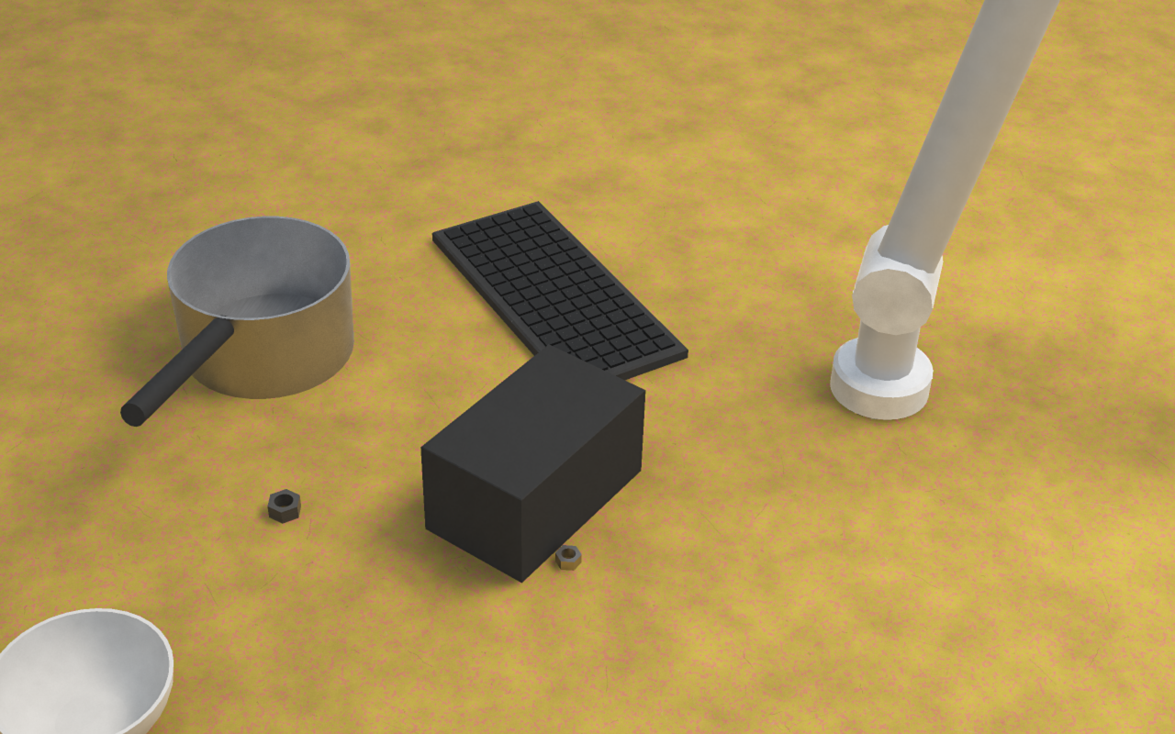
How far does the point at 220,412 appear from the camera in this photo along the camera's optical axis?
1503 millimetres

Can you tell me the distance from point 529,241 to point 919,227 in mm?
464

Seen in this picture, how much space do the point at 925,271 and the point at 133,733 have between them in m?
0.763

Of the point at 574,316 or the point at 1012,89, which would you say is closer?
the point at 1012,89

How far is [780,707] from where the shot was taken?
1245 millimetres

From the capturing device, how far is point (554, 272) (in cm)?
166.0

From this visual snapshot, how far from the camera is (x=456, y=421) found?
1.354 meters

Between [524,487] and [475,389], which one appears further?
[475,389]

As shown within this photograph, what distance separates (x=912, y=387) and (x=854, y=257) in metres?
0.263

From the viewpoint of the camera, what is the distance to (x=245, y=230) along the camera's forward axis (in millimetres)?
1592

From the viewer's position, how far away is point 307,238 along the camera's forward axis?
5.227 feet

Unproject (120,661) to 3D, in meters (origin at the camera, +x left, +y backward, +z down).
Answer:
(0.360, -1.247, 0.228)

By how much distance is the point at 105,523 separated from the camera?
138.6cm

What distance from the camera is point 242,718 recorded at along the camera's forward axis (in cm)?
122.6

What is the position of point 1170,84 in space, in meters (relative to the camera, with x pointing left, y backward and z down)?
(-0.734, -2.035, -0.355)

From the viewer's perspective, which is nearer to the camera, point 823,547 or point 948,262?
point 823,547

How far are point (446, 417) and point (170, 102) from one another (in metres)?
0.686
